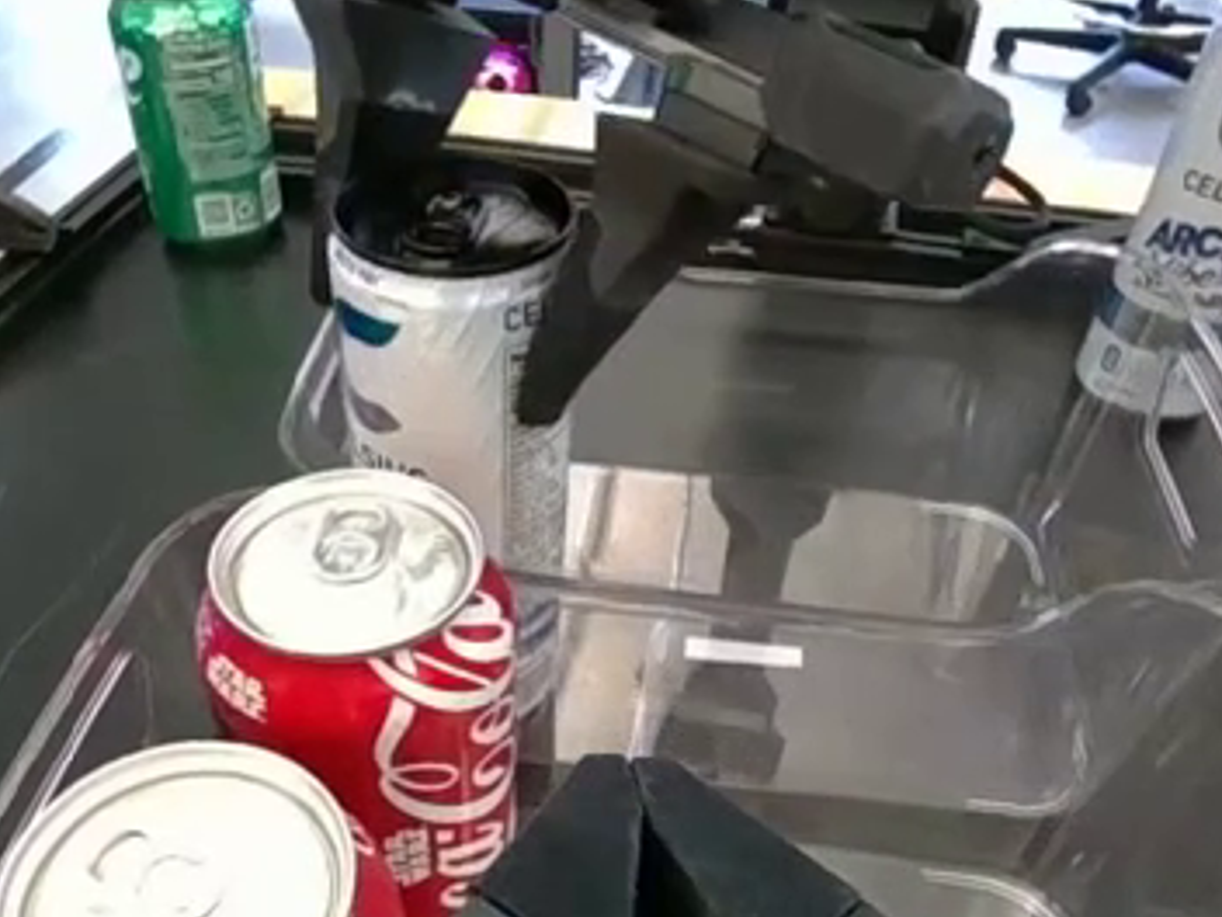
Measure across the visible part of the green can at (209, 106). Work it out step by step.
Real size ≈ 6.2 cm
Opposite edges: (133, 121), (262, 96)
Size in the image = √((262 - 133)² + (121 - 96)²) = 131 px
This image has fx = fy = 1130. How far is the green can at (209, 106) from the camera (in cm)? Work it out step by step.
Depth = focal length × real size / size in the image = 1130 × 6.2 / 131 = 53.5 cm
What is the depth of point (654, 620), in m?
0.305
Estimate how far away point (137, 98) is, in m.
0.523
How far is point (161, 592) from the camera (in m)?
0.246
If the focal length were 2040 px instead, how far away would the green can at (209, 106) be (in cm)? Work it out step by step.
Depth = focal length × real size / size in the image = 2040 × 6.2 / 131 = 96.5 cm
